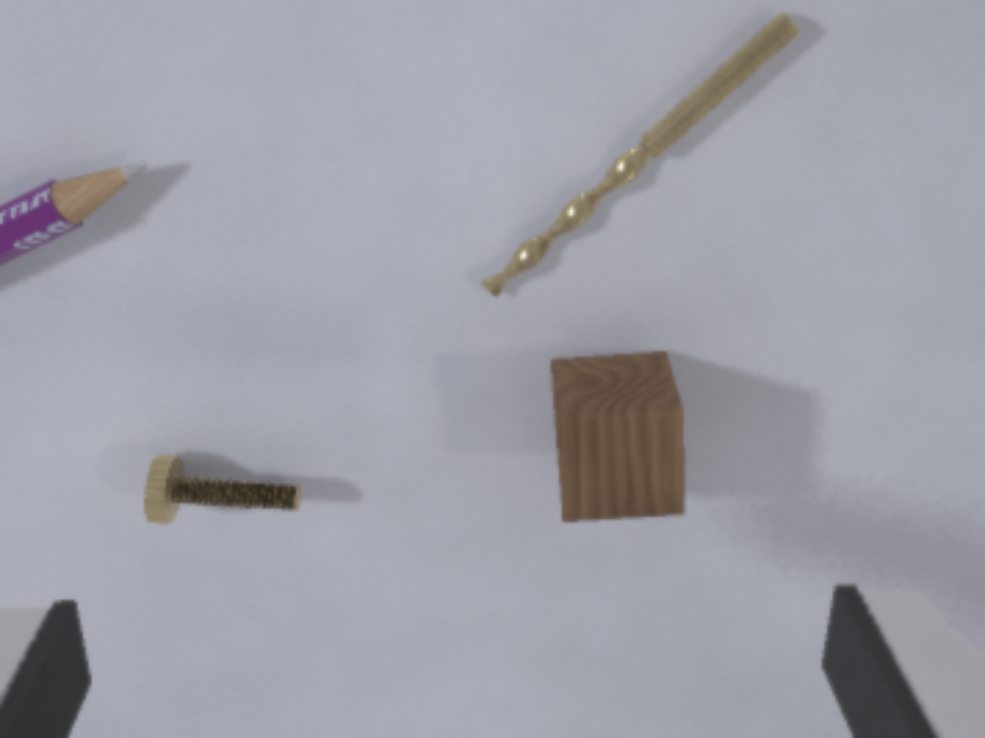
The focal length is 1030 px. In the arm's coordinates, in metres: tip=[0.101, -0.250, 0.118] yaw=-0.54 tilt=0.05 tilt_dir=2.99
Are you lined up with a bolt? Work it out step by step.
Bolt: at (208, 490)
Spot straight below the gripper: (477, 343)
Gap right in the image ~ -0.047 m
Gap up in the image ~ -0.026 m
Image right, in the arm's axes = (cos(yaw), sin(yaw)) = (cos(-0.54), sin(-0.54)) = (0.858, -0.514)
Image up, in the arm's axes = (-sin(yaw), cos(yaw)) = (0.514, 0.858)
Move = gap right * image right + gap up * image up = -0.047 * (0.858, -0.514) + (-0.026) * (0.514, 0.858) = (-0.054, 0.002) m
Goal = tip + move = (0.101, -0.250) + (-0.054, 0.002) = (0.047, -0.248) m
Distance to move = sqrt((-0.054)**2 + 0.002**2) = 0.054 m
Lined up (within 0.02 m)? 0.054 >= 0.02, so no
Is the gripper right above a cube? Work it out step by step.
Cube: at (618, 438)
Spot straight below the gripper: (477, 343)
Gap right in the image ~ 0.023 m
Gap up in the image ~ -0.005 m
Image right, in the arm's axes = (cos(yaw), sin(yaw)) = (cos(-0.54), sin(-0.54)) = (0.858, -0.514)
Image up, in the arm's axes = (-sin(yaw), cos(yaw)) = (0.514, 0.858)
Move = gap right * image right + gap up * image up = 0.023 * (0.858, -0.514) + (-0.005) * (0.514, 0.858) = (0.017, -0.016) m
Goal = tip + move = (0.101, -0.250) + (0.017, -0.016) = (0.118, -0.266) m
Distance to move = sqrt(0.017**2 + (-0.016)**2) = 0.023 m
Lined up (within 0.02 m)? 0.023 >= 0.02, so no
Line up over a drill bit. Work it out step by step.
Drill bit: at (654, 142)
Spot straight below the gripper: (477, 343)
Gap right in the image ~ 0.027 m
Gap up in the image ~ 0.038 m
Image right, in the arm's axes = (cos(yaw), sin(yaw)) = (cos(-0.54), sin(-0.54)) = (0.858, -0.514)
Image up, in the arm's axes = (-sin(yaw), cos(yaw)) = (0.514, 0.858)
Move = gap right * image right + gap up * image up = 0.027 * (0.858, -0.514) + 0.038 * (0.514, 0.858) = (0.043, 0.019) m
Goal = tip + move = (0.101, -0.250) + (0.043, 0.019) = (0.144, -0.231) m
Distance to move = sqrt(0.043**2 + 0.019**2) = 0.047 m
Already lined up (within 0.02 m)? 0.047 >= 0.02, so no
